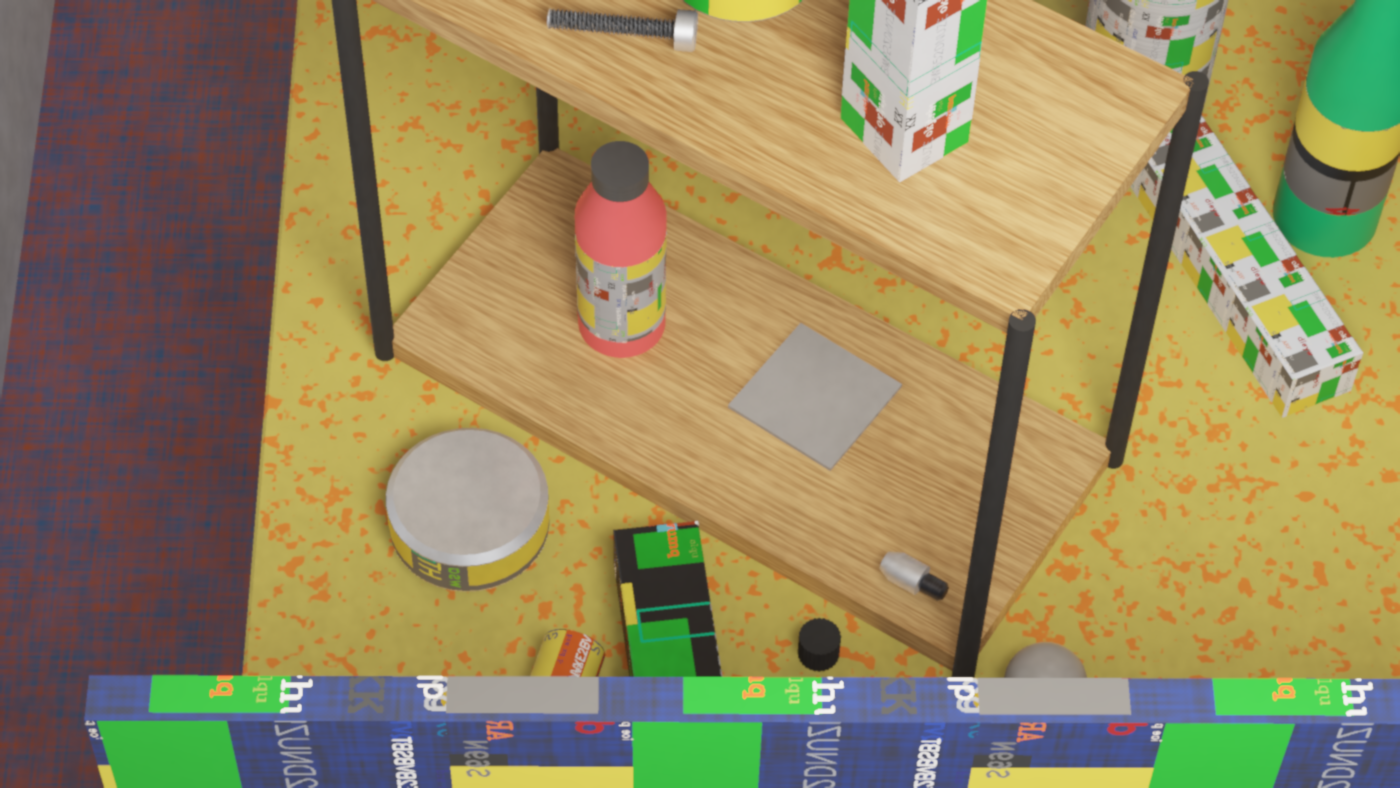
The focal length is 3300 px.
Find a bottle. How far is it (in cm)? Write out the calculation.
Position in the image: (620, 254)
Opposite edges: (576, 249), (665, 249)
Span in pixels = 665 − 576 = 89 px
Actual span ≈ 4.7 cm
Depth = focal length × actual span / span in pixels = 3300 × 4.7 / 89 = 174.3 cm
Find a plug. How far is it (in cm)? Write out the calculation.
Position in the image: (912, 575)
Opposite edges: (883, 559), (946, 593)
Span in pixels = √((946 − 883)² + (593 − 559)²) = 72 px
Actual span ≈ 3.7 cm
Depth = focal length × actual span / span in pixels = 3300 × 3.7 / 72 = 169.6 cm
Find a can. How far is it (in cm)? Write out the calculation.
Position in the image: (468, 509)
Opposite edges: (463, 428), (471, 590)
Span in pixels = √((471 − 463)² + (590 − 428)²) = 162 px
Actual span ≈ 8.8 cm
Depth = focal length × actual span / span in pixels = 3300 × 8.8 / 162 = 179.3 cm
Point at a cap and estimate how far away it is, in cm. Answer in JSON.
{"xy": [819, 644], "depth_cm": 170.0}
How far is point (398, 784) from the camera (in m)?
1.339
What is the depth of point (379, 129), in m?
1.903
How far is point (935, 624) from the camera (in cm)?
171.0
